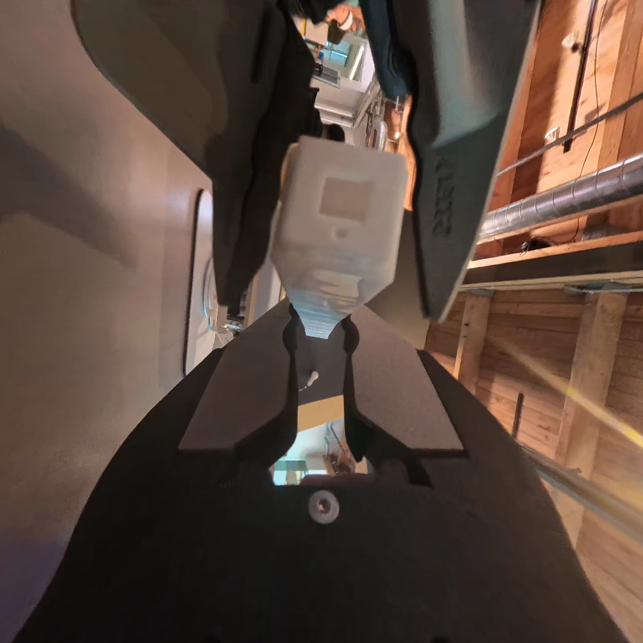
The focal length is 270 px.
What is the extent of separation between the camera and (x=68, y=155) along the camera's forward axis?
10.9 cm

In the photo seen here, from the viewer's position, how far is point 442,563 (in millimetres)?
43

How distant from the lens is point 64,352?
0.394 feet

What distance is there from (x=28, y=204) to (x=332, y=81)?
2489 mm

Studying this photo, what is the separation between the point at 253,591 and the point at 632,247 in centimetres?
192.1

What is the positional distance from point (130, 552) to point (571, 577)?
0.239 feet

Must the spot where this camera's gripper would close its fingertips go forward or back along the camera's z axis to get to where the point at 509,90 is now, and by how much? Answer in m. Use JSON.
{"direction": "back", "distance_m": 0.100}

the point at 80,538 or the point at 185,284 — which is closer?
the point at 80,538

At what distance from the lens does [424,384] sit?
3.17 inches

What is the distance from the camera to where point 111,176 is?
138 mm

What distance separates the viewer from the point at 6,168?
86 millimetres

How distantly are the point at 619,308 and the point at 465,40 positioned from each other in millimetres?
2933

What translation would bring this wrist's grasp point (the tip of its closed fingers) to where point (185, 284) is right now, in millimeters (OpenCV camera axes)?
(-143, -25, 131)

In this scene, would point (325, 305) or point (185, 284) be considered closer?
point (325, 305)

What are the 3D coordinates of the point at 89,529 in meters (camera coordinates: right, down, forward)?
(-0.043, 0.038, 0.050)

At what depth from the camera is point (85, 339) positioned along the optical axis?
5.27 inches

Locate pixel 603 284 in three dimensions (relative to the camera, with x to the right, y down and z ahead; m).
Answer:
(2.033, -0.269, 1.944)

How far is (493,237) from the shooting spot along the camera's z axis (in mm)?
2432

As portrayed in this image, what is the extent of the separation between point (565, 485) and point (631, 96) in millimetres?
2736

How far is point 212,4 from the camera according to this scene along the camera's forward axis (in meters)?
0.07

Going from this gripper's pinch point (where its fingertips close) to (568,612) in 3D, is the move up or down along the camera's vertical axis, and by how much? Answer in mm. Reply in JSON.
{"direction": "down", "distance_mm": 57}

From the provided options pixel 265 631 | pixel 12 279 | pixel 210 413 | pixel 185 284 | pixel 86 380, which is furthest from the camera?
pixel 185 284

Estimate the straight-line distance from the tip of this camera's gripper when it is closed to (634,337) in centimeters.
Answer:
290.0

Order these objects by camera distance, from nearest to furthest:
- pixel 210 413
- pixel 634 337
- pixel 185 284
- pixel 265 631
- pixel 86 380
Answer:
pixel 265 631 → pixel 210 413 → pixel 86 380 → pixel 185 284 → pixel 634 337

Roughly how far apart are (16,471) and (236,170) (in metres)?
0.14

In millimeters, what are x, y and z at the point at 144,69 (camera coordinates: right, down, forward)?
(-42, -60, 64)

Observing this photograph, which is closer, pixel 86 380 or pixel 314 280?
pixel 314 280
